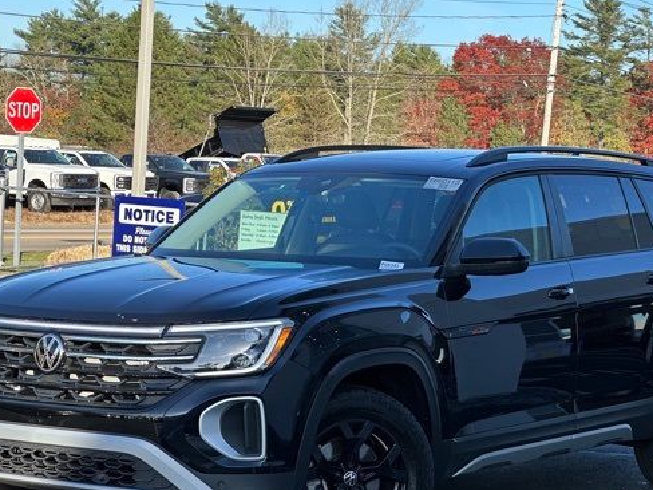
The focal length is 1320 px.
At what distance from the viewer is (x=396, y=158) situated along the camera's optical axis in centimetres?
666

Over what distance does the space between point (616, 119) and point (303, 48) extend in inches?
737

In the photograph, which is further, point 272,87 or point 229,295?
point 272,87

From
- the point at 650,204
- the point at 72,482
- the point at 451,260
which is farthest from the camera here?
the point at 650,204

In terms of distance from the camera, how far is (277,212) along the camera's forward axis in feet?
21.3

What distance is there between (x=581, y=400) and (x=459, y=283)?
105cm

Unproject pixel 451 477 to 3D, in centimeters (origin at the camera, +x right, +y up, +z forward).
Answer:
(55, -101, 575)

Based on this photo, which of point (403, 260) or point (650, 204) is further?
point (650, 204)

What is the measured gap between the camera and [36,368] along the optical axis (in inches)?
199

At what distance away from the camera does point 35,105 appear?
20375 millimetres

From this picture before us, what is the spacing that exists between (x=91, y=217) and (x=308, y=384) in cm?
3028

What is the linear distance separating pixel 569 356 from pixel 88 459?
2458 millimetres

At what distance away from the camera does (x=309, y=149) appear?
24.2 ft

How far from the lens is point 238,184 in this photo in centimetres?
700

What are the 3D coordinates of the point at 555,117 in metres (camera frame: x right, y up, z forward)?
(11.82, 6.59, 67.95)

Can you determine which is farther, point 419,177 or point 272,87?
point 272,87

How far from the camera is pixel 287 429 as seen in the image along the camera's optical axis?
4.95 metres

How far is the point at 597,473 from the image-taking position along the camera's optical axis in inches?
305

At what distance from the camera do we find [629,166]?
736cm

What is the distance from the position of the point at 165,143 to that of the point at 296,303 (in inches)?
2566

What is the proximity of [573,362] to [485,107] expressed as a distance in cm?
6486

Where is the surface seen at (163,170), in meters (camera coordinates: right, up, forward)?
(-4.83, 2.20, 39.35)

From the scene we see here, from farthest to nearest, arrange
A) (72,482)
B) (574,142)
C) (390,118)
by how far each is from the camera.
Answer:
(390,118)
(574,142)
(72,482)
